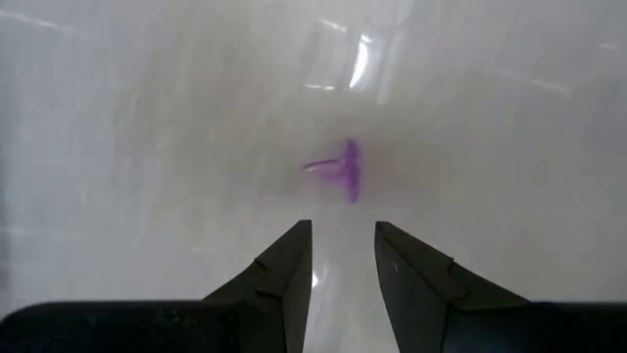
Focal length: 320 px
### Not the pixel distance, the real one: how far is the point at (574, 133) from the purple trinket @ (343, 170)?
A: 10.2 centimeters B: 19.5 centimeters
A

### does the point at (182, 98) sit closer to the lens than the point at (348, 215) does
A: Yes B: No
A

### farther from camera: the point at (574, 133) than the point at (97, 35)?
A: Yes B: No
A

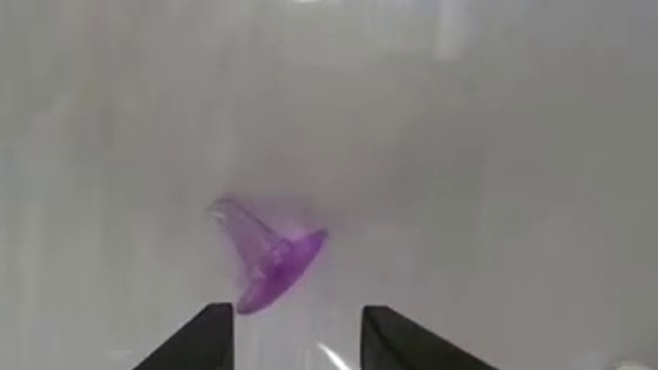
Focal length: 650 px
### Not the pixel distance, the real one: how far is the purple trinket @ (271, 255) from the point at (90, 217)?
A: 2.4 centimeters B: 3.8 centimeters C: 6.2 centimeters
B

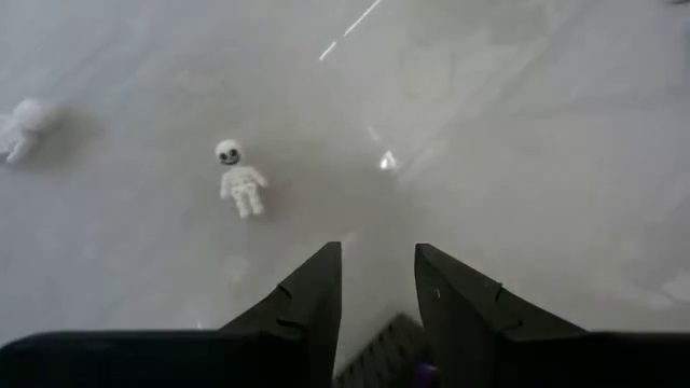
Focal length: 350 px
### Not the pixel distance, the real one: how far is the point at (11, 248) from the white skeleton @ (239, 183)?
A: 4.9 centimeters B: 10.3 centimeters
B

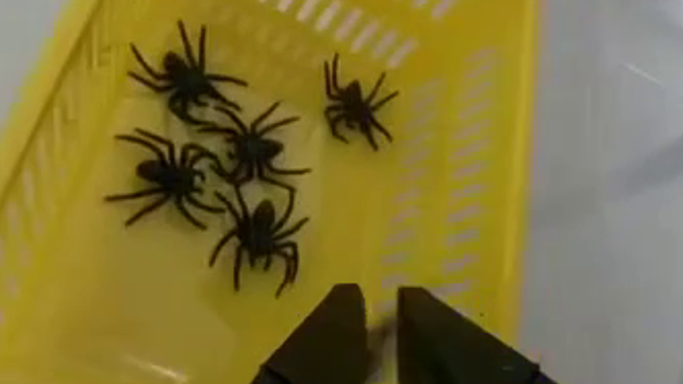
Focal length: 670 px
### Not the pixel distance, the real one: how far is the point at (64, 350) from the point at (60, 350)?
0.1 centimeters.

